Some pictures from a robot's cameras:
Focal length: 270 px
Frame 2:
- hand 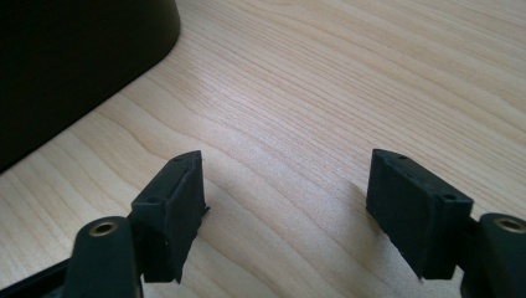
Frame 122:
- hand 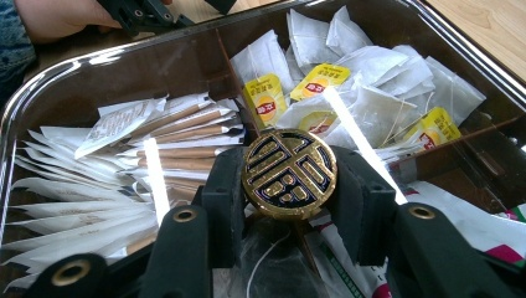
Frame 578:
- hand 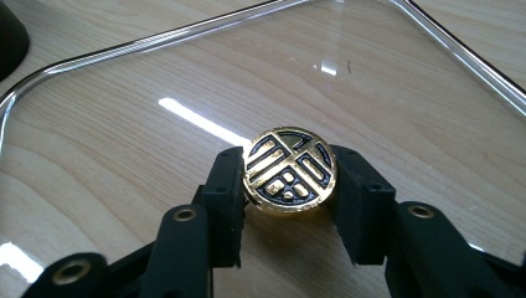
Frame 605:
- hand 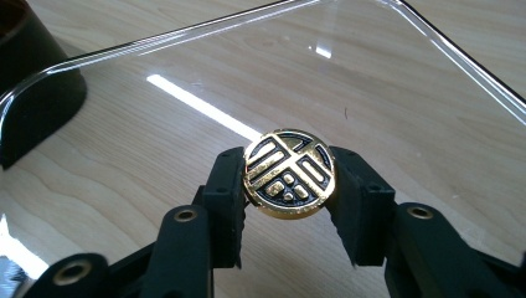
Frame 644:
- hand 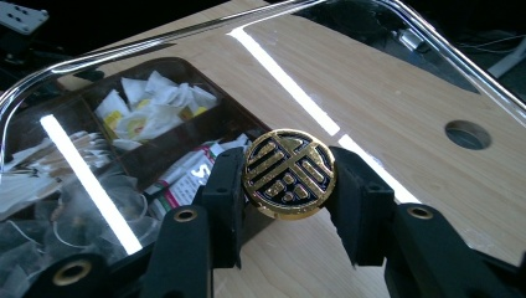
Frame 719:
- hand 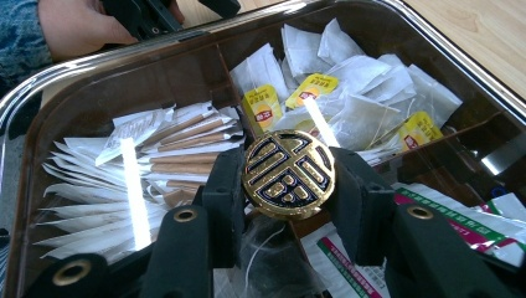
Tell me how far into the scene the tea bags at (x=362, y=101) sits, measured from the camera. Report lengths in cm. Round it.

16 cm.

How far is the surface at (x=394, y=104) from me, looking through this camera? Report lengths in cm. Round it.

16 cm.

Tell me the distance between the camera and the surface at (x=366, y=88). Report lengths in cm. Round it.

17 cm.

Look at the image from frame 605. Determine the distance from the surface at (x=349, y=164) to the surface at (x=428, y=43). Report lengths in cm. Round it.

20 cm.

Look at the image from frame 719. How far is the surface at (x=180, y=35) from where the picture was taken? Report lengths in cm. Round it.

19 cm.

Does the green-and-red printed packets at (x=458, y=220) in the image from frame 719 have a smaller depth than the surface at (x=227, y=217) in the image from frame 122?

No.

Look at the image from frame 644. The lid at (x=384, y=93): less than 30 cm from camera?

No.

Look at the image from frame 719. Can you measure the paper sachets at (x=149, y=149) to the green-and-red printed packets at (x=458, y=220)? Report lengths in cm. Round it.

18 cm.

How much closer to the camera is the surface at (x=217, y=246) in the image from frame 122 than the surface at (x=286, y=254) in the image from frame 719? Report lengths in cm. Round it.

4 cm.

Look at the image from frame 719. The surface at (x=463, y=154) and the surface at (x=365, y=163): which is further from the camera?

The surface at (x=463, y=154).

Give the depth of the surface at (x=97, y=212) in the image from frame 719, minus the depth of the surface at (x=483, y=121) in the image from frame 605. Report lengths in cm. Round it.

-4 cm.

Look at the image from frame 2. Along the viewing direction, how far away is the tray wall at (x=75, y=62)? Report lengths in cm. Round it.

11 cm.

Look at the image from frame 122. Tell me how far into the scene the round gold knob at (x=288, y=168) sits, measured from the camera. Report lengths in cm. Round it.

9 cm.

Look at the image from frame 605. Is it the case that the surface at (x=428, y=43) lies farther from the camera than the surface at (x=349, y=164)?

Yes.

